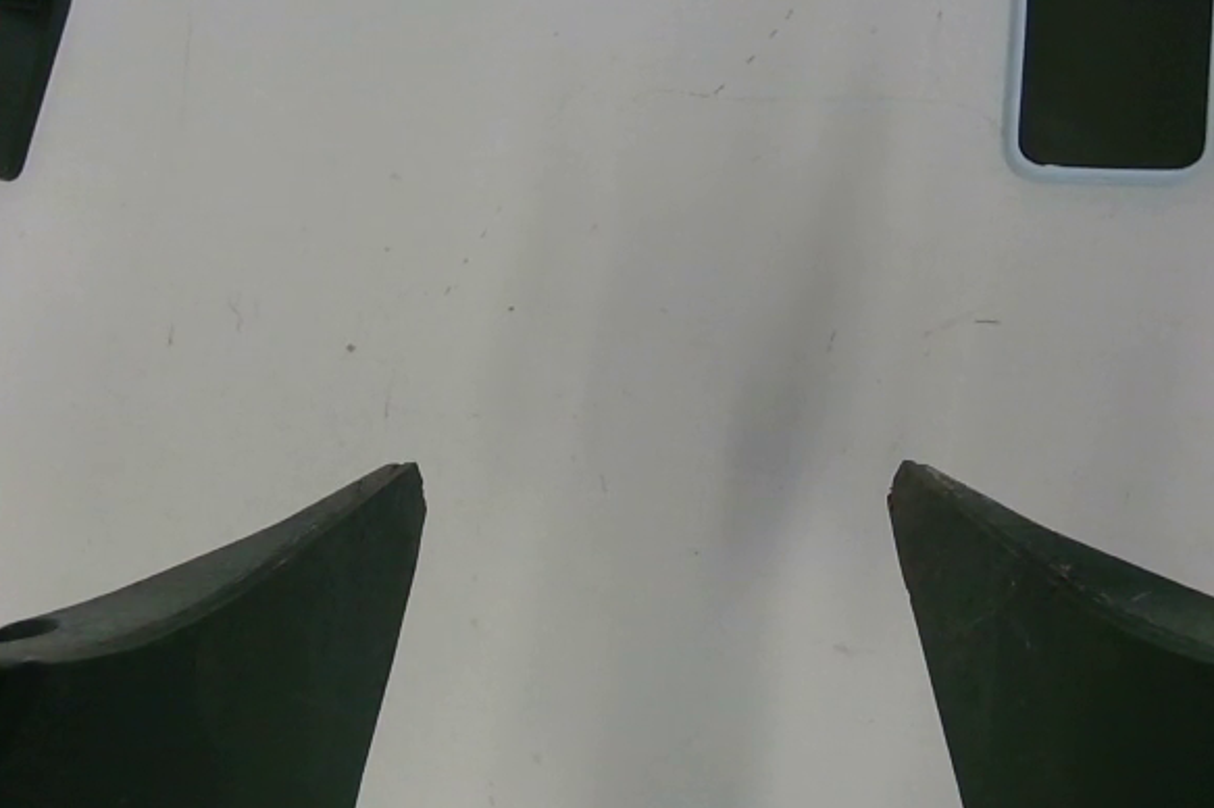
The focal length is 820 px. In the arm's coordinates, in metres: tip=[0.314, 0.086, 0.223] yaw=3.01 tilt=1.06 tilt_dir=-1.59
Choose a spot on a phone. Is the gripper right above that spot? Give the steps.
Phone: at (1113, 23)
Where the gripper would land: (761, 501)
Error right in the picture ≈ 0.150 m
Error up in the picture ≈ 0.190 m
Picture right, in the arm's axes = (cos(yaw), sin(yaw)) = (cos(3.01), sin(3.01)) = (-0.991, 0.131)
Picture up, in the arm's axes = (-sin(yaw), cos(yaw)) = (-0.131, -0.991)
Move = error right × picture right + error up × picture up = 0.150 × (-0.991, 0.131) + 0.190 × (-0.131, -0.991) = (-0.174, -0.169) m
New position = tip + move = (0.314, 0.086) + (-0.174, -0.169) = (0.140, -0.083) m
Distance to move = √((-0.174)² + (-0.169)²) = 0.243 m
Lined up (within 0.02 m)? 0.243 ≥ 0.02, so no
